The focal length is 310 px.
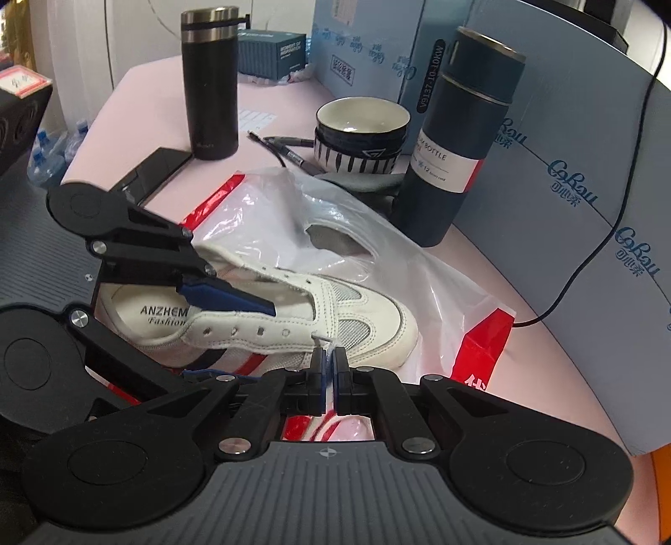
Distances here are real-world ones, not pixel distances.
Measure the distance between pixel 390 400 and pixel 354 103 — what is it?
15.99 inches

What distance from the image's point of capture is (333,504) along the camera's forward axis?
3.9cm

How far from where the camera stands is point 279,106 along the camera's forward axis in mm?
528

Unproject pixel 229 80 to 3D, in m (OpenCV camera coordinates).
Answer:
(-0.119, -0.246, 0.316)

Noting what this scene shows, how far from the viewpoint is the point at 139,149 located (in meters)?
0.405

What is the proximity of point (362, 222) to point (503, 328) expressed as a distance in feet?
0.512

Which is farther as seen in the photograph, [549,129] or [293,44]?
[293,44]

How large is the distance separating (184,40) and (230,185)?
0.651 ft

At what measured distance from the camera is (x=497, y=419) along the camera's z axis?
6.2cm

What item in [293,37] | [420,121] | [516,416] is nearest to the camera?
[516,416]

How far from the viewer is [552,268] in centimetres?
25.8

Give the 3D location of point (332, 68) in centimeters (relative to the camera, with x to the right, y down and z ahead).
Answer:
(1.5, -46.0, 56.9)

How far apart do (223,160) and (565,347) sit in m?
0.488

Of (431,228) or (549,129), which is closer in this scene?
(549,129)

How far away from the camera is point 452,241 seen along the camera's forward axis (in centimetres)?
35.0

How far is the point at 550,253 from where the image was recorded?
25.5 cm

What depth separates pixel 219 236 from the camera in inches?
11.48

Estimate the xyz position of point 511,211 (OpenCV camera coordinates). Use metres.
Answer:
(0.195, -0.073, 0.282)

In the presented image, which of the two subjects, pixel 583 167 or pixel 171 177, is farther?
pixel 171 177

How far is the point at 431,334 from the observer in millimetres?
241

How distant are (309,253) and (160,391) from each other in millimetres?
206

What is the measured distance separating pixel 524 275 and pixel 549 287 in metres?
0.034

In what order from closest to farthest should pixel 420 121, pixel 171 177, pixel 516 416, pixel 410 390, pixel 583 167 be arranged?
pixel 516 416 → pixel 410 390 → pixel 583 167 → pixel 171 177 → pixel 420 121
